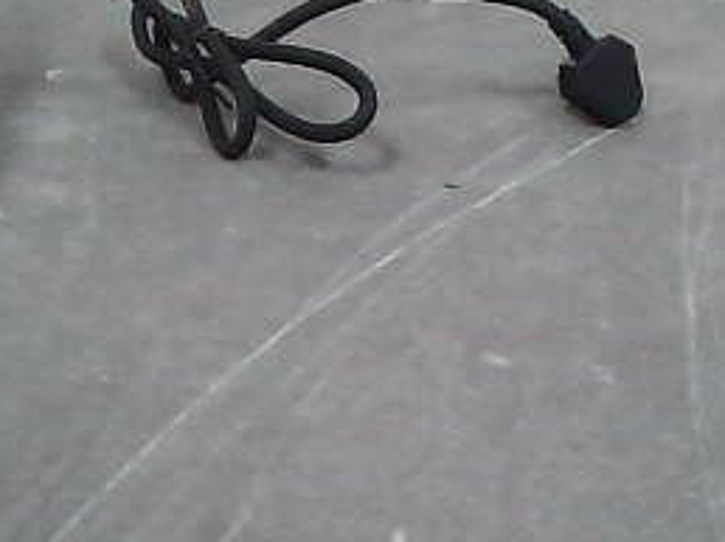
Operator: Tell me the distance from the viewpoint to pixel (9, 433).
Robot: Roughly 34.1 centimetres.
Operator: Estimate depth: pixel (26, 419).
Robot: Around 34.8 centimetres.
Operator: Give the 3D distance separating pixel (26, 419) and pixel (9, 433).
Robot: Straight line: 0.8 centimetres.
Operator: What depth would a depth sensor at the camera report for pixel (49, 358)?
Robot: Roughly 37.5 centimetres.
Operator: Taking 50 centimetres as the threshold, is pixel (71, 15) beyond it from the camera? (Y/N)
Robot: Y
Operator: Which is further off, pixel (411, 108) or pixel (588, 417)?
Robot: Pixel (411, 108) is further away.
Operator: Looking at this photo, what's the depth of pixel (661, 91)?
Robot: Roughly 59.5 centimetres.
